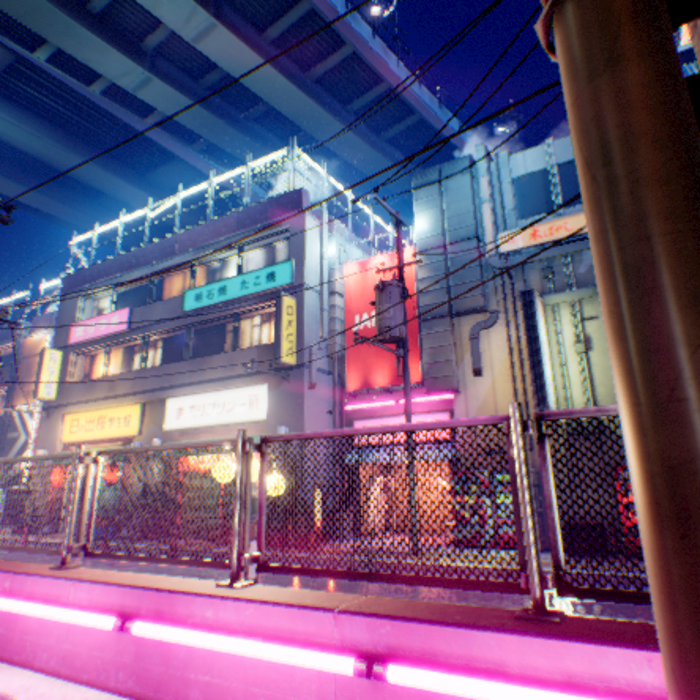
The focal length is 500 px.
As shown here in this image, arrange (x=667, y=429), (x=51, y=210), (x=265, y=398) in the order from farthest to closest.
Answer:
(x=51, y=210) > (x=265, y=398) > (x=667, y=429)

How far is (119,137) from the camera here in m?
35.9

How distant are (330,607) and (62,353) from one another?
26477 mm

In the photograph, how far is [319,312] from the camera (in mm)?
18822

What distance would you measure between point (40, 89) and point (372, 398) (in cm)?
3075

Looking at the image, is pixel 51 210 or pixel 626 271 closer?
pixel 626 271

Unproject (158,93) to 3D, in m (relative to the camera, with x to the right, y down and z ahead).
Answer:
(-10.78, -14.54, 28.02)

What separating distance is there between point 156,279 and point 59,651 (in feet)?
69.7

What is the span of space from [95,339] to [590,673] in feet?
84.8

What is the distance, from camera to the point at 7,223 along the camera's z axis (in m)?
13.8

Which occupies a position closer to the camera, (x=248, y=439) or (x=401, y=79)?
(x=248, y=439)

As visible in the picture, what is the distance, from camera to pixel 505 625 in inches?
118

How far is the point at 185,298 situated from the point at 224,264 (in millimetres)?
2225

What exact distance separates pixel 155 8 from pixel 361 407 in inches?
815

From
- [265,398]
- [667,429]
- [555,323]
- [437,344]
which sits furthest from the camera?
[265,398]

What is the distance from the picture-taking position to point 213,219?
2196 cm

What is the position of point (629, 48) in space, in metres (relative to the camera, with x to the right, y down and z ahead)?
(0.50, -0.54, 0.87)

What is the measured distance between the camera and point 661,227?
787mm

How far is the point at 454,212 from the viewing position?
675 inches

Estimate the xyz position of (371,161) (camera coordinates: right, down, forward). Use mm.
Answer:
(1522, -13166, 34361)

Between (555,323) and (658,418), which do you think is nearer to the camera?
(658,418)

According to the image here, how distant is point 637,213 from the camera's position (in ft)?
2.66

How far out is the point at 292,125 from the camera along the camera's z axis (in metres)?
32.8
